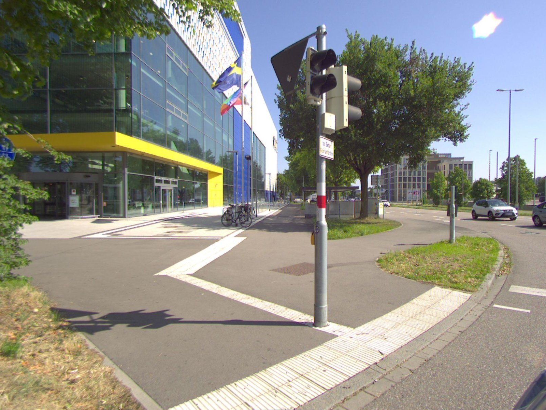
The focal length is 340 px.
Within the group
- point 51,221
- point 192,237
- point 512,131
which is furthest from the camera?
point 512,131

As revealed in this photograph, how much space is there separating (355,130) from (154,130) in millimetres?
38172

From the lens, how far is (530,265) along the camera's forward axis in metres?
7.75

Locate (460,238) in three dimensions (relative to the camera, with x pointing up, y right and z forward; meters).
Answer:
(-1.11, 6.47, 11.50)

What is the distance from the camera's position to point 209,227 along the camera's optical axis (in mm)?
18319

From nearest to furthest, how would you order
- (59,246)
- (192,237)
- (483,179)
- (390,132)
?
1. (59,246)
2. (192,237)
3. (390,132)
4. (483,179)

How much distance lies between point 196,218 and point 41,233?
370 inches

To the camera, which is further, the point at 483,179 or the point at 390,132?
the point at 483,179

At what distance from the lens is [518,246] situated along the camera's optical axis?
11011 millimetres

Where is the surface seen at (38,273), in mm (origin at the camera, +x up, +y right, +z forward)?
(-1587, -5619, 8315)

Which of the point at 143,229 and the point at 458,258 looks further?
the point at 143,229

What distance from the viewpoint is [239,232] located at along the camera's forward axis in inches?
628

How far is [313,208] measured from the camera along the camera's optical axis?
88.9ft

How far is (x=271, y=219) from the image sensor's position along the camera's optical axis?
24925 mm

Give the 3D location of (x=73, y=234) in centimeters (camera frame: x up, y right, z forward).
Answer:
(-126, -894, 1551)

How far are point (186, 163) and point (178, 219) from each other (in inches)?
396

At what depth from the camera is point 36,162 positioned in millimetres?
47416

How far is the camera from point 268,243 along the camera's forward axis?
12168 mm

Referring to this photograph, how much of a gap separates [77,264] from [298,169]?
45.8m

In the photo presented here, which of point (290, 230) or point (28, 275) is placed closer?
point (28, 275)

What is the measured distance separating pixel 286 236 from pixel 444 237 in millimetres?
6247

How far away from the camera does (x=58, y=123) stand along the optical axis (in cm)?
3694

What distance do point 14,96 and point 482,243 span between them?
12.5 meters
